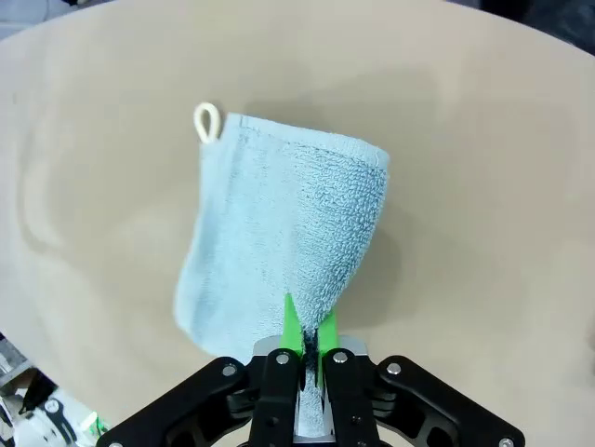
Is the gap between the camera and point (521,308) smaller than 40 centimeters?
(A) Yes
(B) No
A
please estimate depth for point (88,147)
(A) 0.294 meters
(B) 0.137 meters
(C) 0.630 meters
A
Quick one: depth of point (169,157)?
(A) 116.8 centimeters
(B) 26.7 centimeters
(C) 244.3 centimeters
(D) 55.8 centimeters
B
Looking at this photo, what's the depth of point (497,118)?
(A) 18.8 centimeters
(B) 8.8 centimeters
A
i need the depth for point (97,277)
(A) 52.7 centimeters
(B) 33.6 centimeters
B
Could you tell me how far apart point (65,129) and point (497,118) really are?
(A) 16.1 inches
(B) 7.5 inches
A
